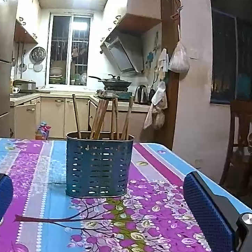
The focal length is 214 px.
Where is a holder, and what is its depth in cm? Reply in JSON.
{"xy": [98, 169], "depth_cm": 45.0}
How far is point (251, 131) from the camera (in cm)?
175.8
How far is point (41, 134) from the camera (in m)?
2.844
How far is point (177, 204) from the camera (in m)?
0.431
